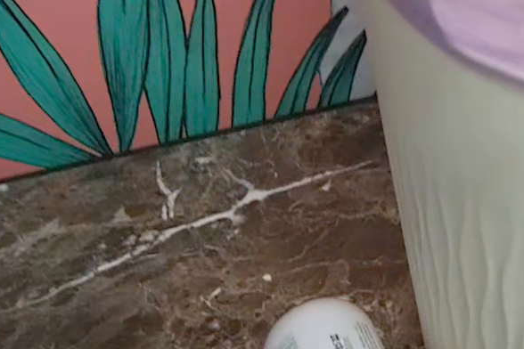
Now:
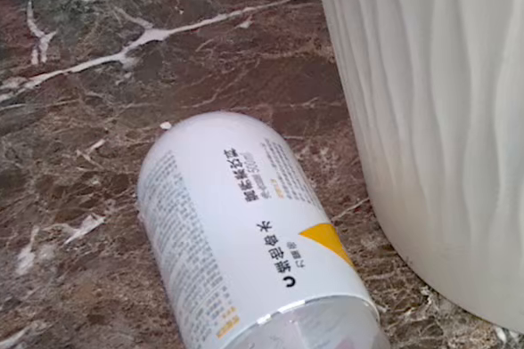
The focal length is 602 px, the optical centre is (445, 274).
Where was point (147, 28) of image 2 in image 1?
[250, 189]
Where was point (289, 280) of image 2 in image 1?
out of view
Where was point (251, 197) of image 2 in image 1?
out of view
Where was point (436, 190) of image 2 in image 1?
out of view
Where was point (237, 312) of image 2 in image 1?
out of view
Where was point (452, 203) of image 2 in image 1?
out of view
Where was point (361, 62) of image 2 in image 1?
[432, 293]
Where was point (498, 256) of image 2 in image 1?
out of view
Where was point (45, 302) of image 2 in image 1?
out of view
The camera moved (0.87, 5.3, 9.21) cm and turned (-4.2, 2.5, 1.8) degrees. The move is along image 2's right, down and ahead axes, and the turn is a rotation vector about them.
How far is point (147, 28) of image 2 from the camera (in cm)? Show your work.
In image 1: (250, 189)
Lens distortion: small, but non-square pixels can throw off triangulation
Depth ~ 38.9 cm
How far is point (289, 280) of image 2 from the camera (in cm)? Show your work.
In image 1: out of view, so can't triangulate
Depth ~ 19.8 cm
